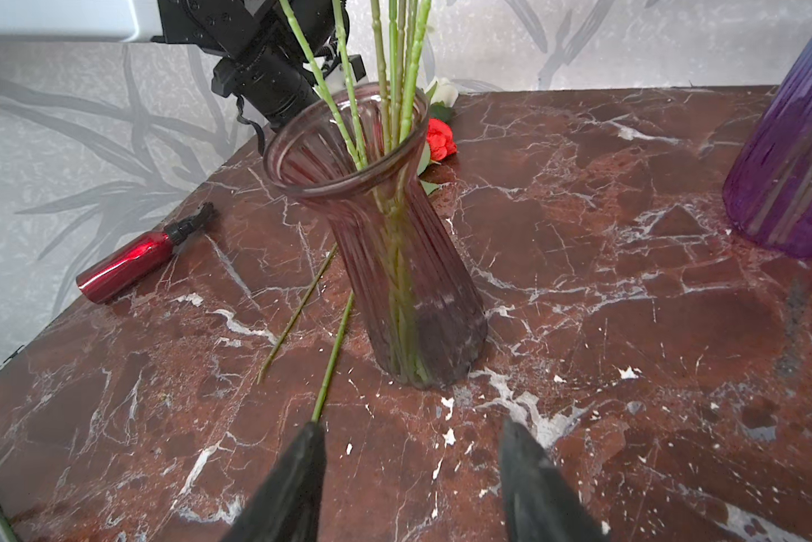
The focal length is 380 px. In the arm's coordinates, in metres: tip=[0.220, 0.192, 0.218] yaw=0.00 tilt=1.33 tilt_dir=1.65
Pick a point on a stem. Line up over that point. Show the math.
Stem: pixel (318, 407)
Spot straight below the gripper: below the picture
Offset right in the picture ~ -0.142 m
Offset up in the picture ~ 0.113 m
Picture right, in the arm's axes = (cos(yaw), sin(yaw)) = (cos(0.00), sin(0.00)) = (1.000, 0.000)
Picture up, in the arm's axes = (-sin(yaw), cos(yaw)) = (0.000, 1.000)
Move = offset right * picture right + offset up * picture up = -0.142 * (1.000, 0.000) + 0.113 * (0.000, 1.000) = (-0.142, 0.113) m
Goal = tip + move = (0.220, 0.192) + (-0.142, 0.113) = (0.078, 0.305) m
Length of the move = sqrt((-0.142)**2 + 0.113**2) = 0.181 m
Lined up to begin with (within 0.02 m)? 0.181 >= 0.02, so no
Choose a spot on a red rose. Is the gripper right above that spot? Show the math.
Red rose: pixel (442, 146)
Spot straight below the gripper: below the picture
Offset right in the picture ~ 0.000 m
Offset up in the picture ~ 0.407 m
Picture right, in the arm's axes = (cos(yaw), sin(yaw)) = (cos(0.00), sin(0.00)) = (1.000, 0.000)
Picture up, in the arm's axes = (-sin(yaw), cos(yaw)) = (0.000, 1.000)
Move = offset right * picture right + offset up * picture up = 0.000 * (1.000, 0.000) + 0.407 * (0.000, 1.000) = (0.000, 0.407) m
Goal = tip + move = (0.220, 0.192) + (0.000, 0.407) = (0.220, 0.599) m
Length of the move = sqrt(0.000**2 + 0.407**2) = 0.407 m
Lined up (within 0.02 m)? 0.407 >= 0.02, so no
